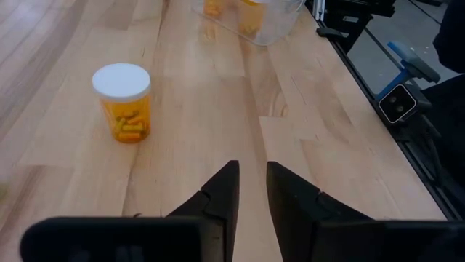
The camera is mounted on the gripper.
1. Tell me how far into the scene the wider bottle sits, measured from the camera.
The wider bottle sits about 7.6 inches away.
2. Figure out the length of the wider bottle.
Best guess, 2.9 inches.
